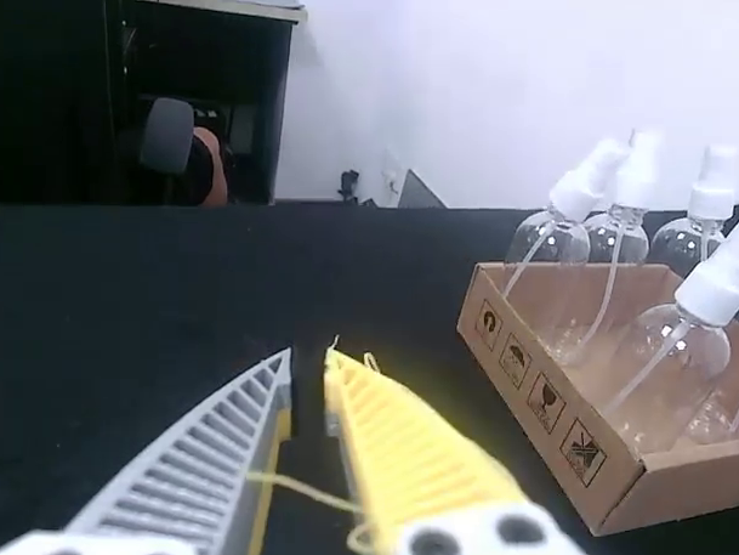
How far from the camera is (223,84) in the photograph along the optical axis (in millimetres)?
2004

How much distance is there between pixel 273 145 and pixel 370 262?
5.892ft

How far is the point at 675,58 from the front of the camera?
831 millimetres

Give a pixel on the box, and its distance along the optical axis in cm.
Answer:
(555, 409), 28.1 cm

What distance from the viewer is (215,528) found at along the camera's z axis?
0.262 ft

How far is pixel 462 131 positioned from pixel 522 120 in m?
0.256

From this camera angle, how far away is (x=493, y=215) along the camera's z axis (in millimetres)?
570

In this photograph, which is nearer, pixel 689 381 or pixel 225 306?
pixel 689 381

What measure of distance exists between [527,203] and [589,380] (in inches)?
34.04

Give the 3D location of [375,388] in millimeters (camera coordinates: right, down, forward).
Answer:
(1, 23, 114)

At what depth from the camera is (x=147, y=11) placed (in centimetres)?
181.5

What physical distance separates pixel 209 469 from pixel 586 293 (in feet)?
1.053

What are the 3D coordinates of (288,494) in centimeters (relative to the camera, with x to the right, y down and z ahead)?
(-3.8, 10.1, 25.6)

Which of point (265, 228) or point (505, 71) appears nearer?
point (265, 228)

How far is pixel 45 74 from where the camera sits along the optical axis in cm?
55.7

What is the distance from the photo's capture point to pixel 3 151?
589mm

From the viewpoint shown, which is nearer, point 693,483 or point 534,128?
point 693,483

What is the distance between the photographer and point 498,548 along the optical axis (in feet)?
0.241
